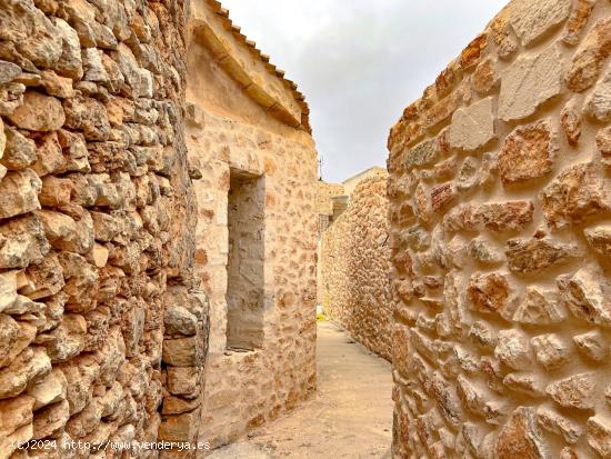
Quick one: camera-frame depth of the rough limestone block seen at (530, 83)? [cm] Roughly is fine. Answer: 199 centimetres.
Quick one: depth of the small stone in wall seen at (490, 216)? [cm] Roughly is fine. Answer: 217 centimetres.
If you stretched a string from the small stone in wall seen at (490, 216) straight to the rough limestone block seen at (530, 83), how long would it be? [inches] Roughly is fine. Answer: 17 inches.
